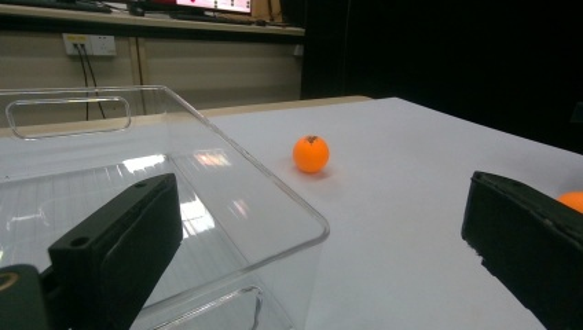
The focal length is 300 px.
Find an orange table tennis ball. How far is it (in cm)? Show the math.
Pixel: (310, 147)
Endpoints: (310, 135), (310, 172)
Size in the image = 172 − 135 = 37 px
Actual size ≈ 3.9 cm
Distance = focal length × actual size ÷ size in the image = 300 × 3.9 ÷ 37 = 31.6 cm
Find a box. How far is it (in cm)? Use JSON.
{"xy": [91, 140], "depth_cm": 28.6}
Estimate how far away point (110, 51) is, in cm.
124.8
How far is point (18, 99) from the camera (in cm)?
23.5
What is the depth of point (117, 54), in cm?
130.0
